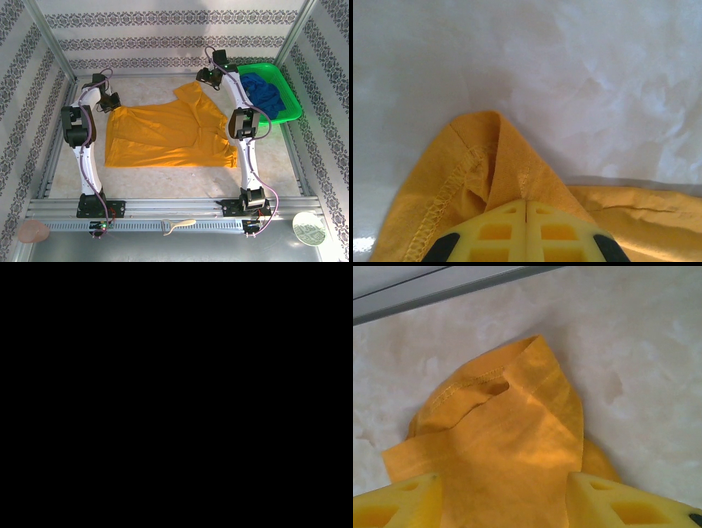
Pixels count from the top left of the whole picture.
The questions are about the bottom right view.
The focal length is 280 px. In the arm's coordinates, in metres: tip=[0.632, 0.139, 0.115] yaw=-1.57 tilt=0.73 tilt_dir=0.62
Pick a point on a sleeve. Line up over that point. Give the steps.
Sleeve: pixel (503, 420)
Spot straight below the gripper: (565, 455)
Error right in the picture ≈ -0.044 m
Error up in the picture ≈ 0.020 m
Picture right, in the arm's axes = (cos(yaw), sin(yaw)) = (cos(-1.57), sin(-1.57)) = (0.001, -1.000)
Picture up, in the arm's axes = (-sin(yaw), cos(yaw)) = (1.000, 0.001)
Move = error right * picture right + error up * picture up = -0.044 * (0.001, -1.000) + 0.020 * (1.000, 0.001) = (0.020, 0.044) m
Goal = tip + move = (0.632, 0.139) + (0.020, 0.044) = (0.652, 0.183) m
Length of the move = sqrt(0.020^2 + 0.044^2) = 0.048 m
Lined up to begin with (within 0.02 m)? 0.048 >= 0.02, so no
